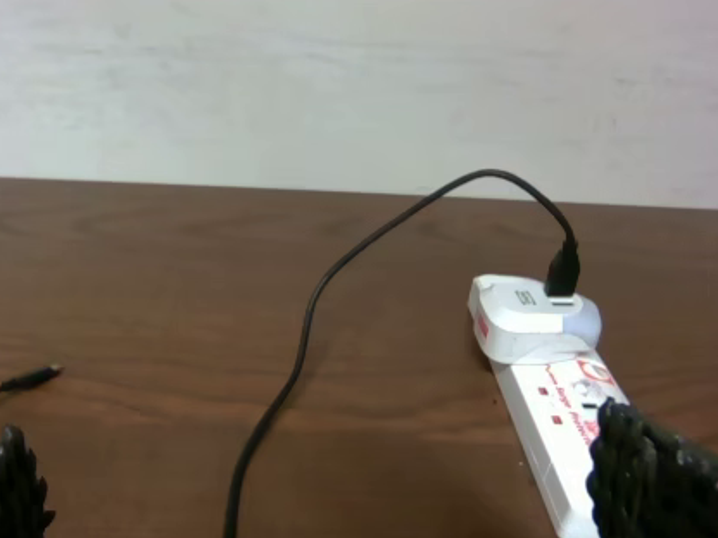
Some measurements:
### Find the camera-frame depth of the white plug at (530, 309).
34.1 centimetres

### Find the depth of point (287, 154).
59.8 centimetres

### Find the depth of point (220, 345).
37.7 centimetres

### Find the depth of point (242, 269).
46.6 centimetres

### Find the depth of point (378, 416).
33.4 centimetres

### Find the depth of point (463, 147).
60.5 centimetres

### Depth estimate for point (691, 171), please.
62.8 centimetres

